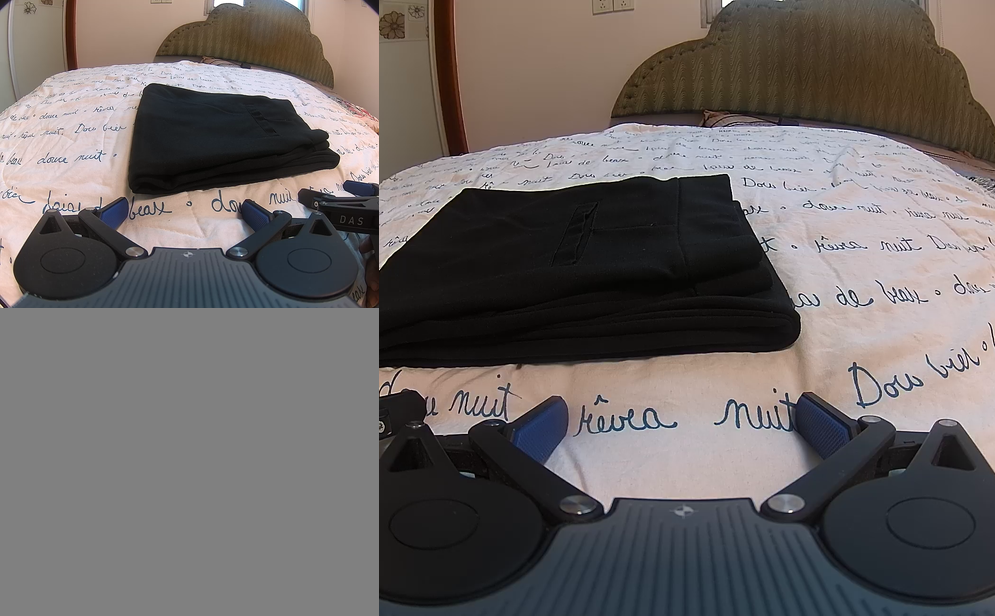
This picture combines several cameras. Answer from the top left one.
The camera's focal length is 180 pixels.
### Quick one: depth of the cream quilt @ 71,142? Report lengths in mm. A rough figure will do.
191 millimetres.

### Distance from camera to the olive padded headboard @ 248,35: does it exceed 900 millimetres?
Yes.

### Which one's nearer, the point at 303,187 or the point at 176,111?
The point at 303,187.

### How much depth separates the point at 180,178 from the point at 44,138? Report lengths in mm. A rough figure will do.
52 millimetres.

### Check whether the point at 211,17 lies at a greater depth than the point at 182,97.
Yes.

### Camera distance of the point at 208,99? Report lengths in mm. A rough figure will do.
263 millimetres.

